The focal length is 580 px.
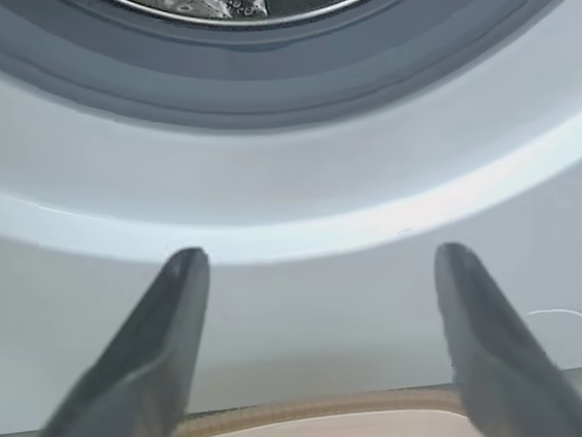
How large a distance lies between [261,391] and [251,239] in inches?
6.96

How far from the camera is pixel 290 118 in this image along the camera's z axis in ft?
0.949

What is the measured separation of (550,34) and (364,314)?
8.27 inches

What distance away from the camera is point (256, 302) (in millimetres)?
369

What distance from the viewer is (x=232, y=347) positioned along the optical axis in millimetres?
407

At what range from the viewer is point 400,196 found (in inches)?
13.13

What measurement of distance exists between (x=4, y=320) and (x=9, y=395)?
0.332 feet

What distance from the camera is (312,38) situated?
30.8 centimetres

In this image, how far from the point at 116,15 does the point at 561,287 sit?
329 millimetres

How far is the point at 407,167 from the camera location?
32.1 cm

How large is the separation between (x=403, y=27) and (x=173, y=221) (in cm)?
16.3

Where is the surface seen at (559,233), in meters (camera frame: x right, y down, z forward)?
(0.163, 0.009, 0.344)

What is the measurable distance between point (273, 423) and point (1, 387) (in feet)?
0.666

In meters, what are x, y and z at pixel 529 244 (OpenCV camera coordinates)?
(0.147, 0.016, 0.350)

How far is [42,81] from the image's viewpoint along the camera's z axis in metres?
0.265

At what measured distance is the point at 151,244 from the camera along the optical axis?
33.3 centimetres

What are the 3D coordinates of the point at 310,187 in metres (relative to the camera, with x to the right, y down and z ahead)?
(0.011, -0.017, 0.327)

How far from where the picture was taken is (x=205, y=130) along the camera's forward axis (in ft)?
0.965
